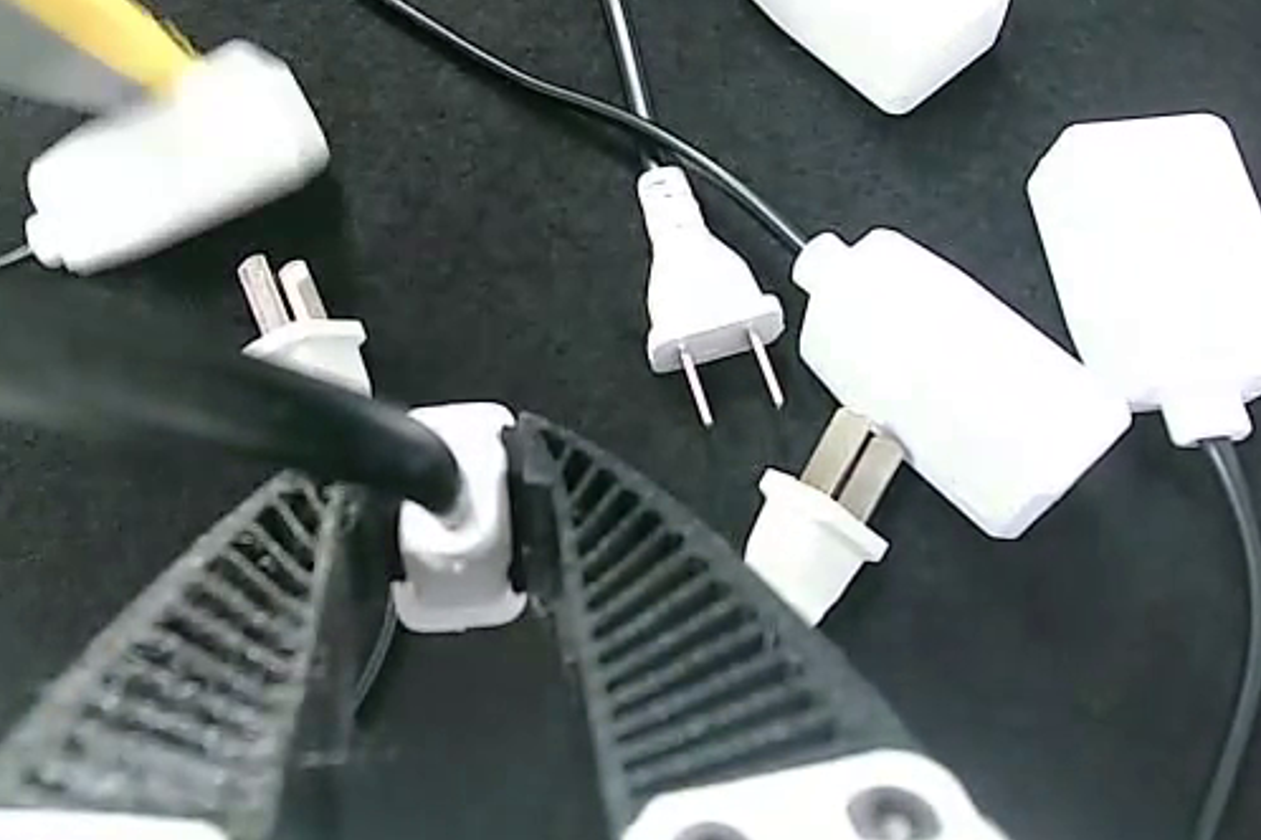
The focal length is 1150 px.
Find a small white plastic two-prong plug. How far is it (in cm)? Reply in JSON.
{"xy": [712, 312], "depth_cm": 19.9}
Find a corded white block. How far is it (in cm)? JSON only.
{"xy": [1158, 241], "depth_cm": 19.0}
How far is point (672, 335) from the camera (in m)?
0.198
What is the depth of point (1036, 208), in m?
0.210
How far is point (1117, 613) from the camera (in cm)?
18.5
